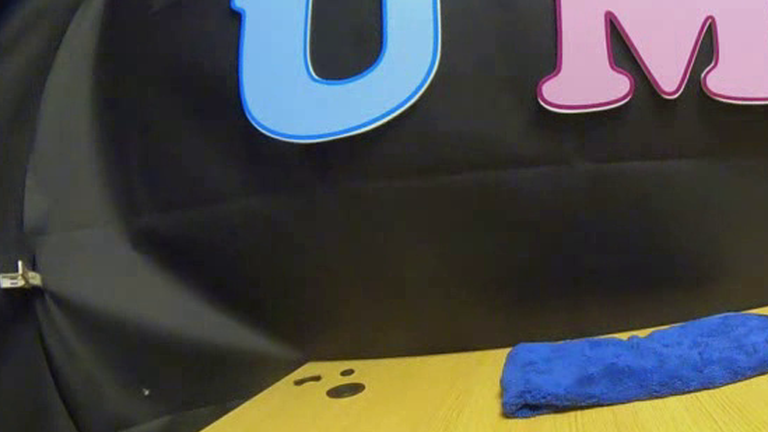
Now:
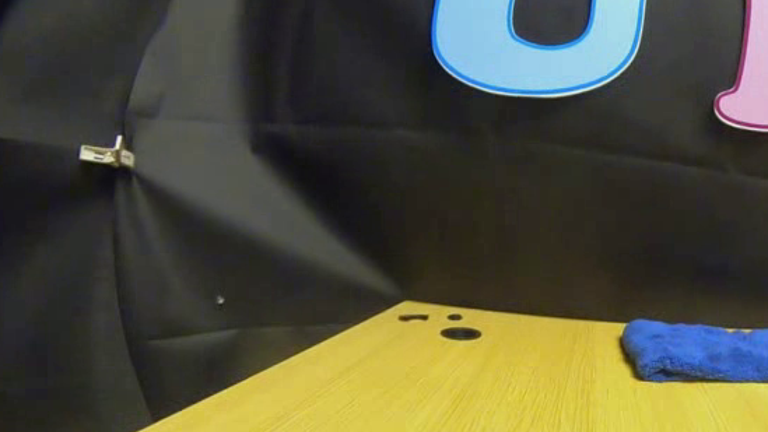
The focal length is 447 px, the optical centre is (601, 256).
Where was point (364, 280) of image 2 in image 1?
[265, 350]
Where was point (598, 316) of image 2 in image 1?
[493, 343]
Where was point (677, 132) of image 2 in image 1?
[508, 134]
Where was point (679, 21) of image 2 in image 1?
[482, 14]
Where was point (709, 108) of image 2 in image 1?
[534, 99]
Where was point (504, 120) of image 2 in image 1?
[327, 167]
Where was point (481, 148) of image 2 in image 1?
[317, 199]
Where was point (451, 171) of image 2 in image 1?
[297, 228]
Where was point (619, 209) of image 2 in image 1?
[466, 230]
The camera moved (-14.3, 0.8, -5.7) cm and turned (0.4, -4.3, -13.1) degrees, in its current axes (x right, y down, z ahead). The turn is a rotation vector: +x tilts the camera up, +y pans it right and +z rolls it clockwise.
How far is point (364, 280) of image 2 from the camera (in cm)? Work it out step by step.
In image 1: (265, 350)
Lens distortion: too large to triangulate
Depth by eye ≈ 62.8 cm
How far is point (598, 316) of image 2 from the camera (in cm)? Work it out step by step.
In image 1: (493, 343)
Lens distortion: too large to triangulate
Depth by eye ≈ 67.7 cm
